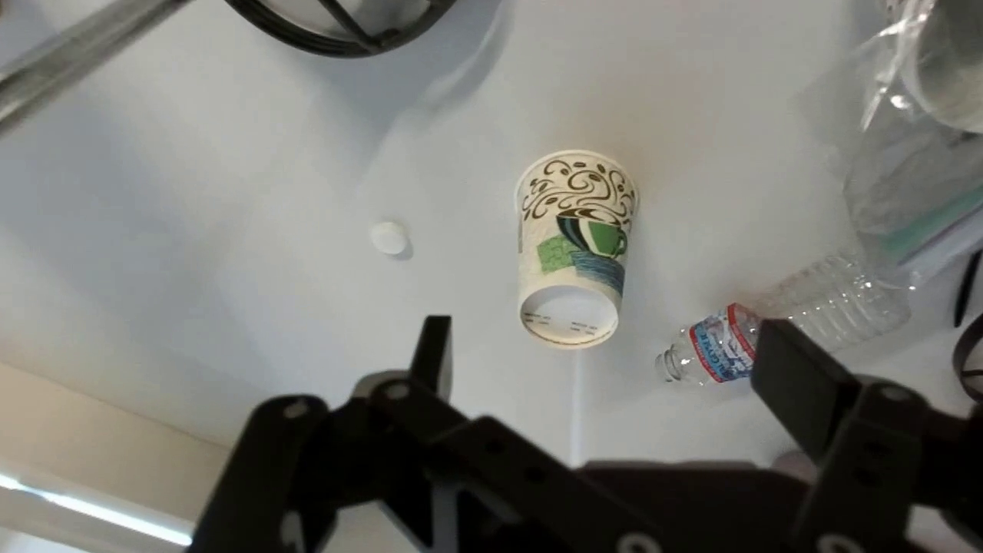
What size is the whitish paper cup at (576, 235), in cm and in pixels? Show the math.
Physical span: about 13.2 cm
Endpoints: (576, 150), (576, 348)
Span in pixels = 348 - 150 = 198 px
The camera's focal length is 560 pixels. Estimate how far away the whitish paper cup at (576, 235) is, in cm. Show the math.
Distance from the camera = focal length * physical span / span in pixels = 560 * 13.2 / 198 = 37.3 cm
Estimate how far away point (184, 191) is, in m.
0.460
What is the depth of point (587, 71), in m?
0.345
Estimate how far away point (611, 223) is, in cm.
35.0
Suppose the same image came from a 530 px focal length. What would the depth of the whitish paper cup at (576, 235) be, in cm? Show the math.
Distance from the camera = focal length * physical span / span in pixels = 530 * 13.2 / 198 = 35.3 cm
